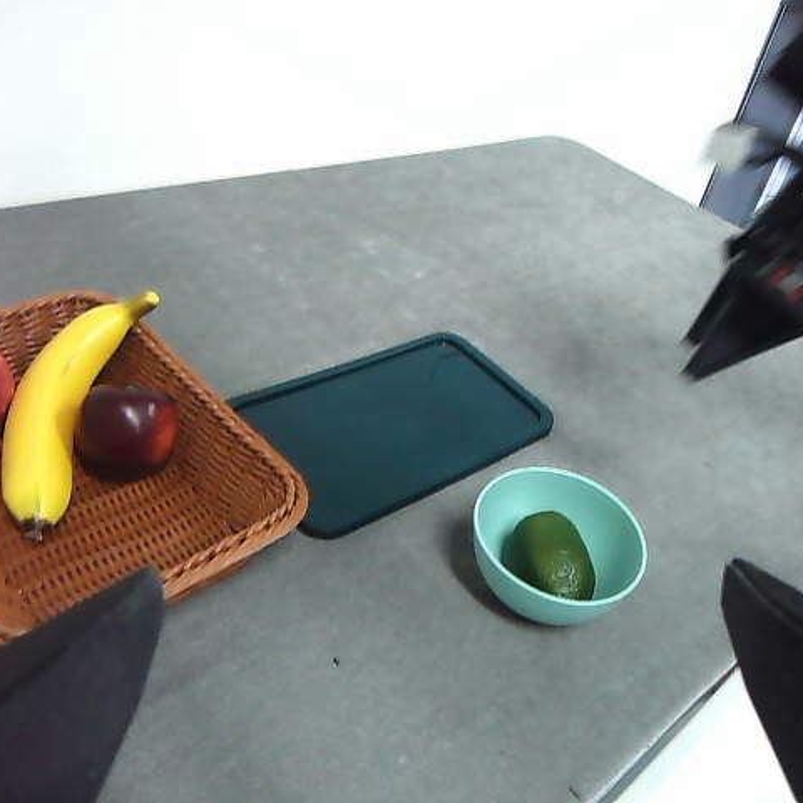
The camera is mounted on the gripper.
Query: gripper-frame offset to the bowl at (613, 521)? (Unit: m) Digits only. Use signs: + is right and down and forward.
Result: 0.120, 0.203, 0.381
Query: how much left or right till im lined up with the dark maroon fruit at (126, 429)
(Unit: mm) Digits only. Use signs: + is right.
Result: -211
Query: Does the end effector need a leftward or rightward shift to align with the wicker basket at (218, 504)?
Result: left
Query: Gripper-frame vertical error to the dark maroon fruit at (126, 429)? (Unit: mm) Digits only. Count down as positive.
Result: 121
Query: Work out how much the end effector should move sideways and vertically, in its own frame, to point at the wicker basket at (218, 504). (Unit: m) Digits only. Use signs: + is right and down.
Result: -0.158, 0.180
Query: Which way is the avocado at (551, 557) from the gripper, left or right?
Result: right
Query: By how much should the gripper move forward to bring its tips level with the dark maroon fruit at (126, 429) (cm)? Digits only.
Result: 35.7
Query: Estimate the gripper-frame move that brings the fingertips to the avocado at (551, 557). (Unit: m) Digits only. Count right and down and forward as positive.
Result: 0.070, 0.206, 0.337
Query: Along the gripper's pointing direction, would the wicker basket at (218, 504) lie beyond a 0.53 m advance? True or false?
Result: false
